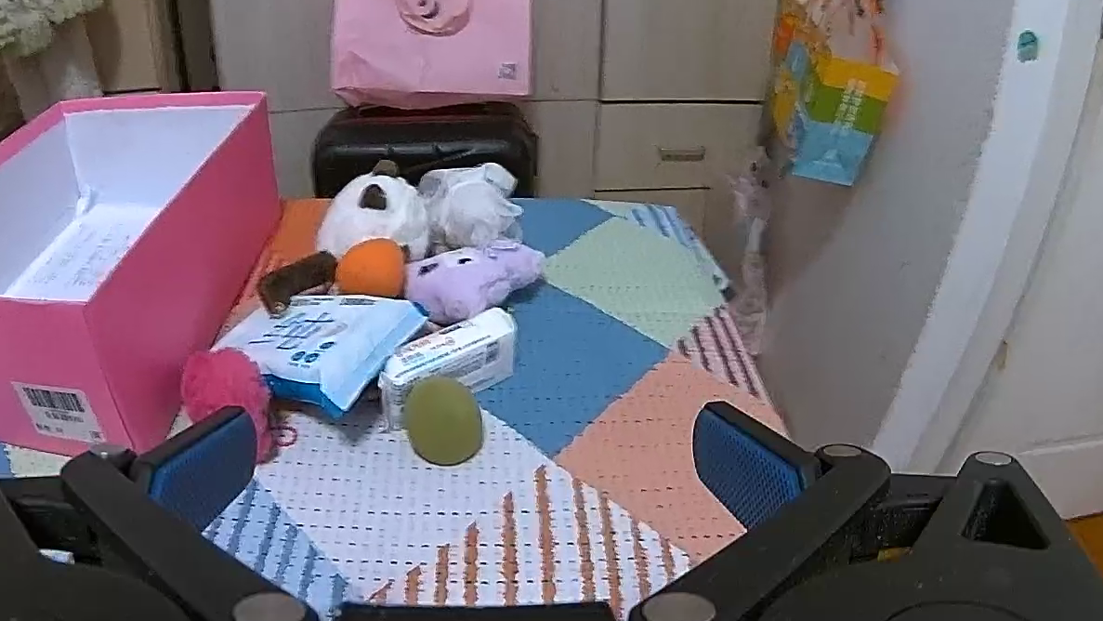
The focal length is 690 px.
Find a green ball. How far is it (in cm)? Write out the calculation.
Location: (444, 422)
Edge pixels: (403, 421), (481, 421)
Span in the image = 481 - 403 = 78 px
True span ~ 3.9 cm
Depth = focal length * true span / span in the image = 690 * 3.9 / 78 = 34.5 cm
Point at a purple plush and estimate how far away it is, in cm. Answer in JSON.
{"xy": [460, 284], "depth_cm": 40.5}
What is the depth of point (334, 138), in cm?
108.8
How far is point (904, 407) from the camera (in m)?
0.824
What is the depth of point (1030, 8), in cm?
53.3
